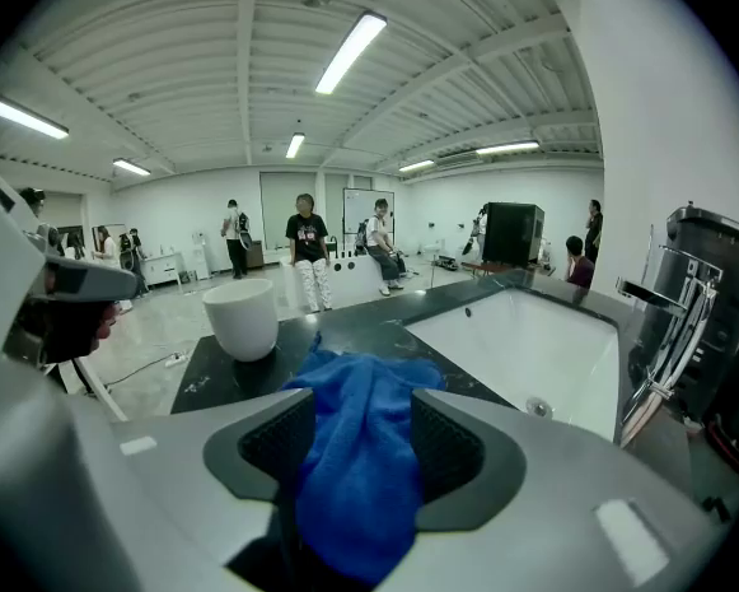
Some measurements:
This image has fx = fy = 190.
<question>Between the desk located at (216, 383) and the white mug located at (242, 316), how far is it? I need it in centimeters. Number only.</question>
<answer>9</answer>
<question>Between the spot at pixel (233, 276) and the spot at pixel (319, 234), how far is it? I need it in centimeters. Number only.</question>
<answer>320</answer>
<question>Between the spot at pixel (220, 176) and the spot at pixel (472, 186), how far is it? I need it in centimeters. Number only.</question>
<answer>648</answer>
<question>Between the spot at pixel (188, 302) and the spot at pixel (257, 252), how far is it? I need it in centimeters. Number only.</question>
<answer>219</answer>
<question>Let me know the depth of the desk located at (216, 383). I need it in centimeters. Number only.</question>
<answer>17</answer>
<question>What's the z-distance of the white mug located at (242, 316) from the camera? I need it in centimeters. Number only.</question>
<answer>17</answer>
<question>Depth reading at the spot at pixel (233, 276)? I need it in centimeters. Number only.</question>
<answer>397</answer>
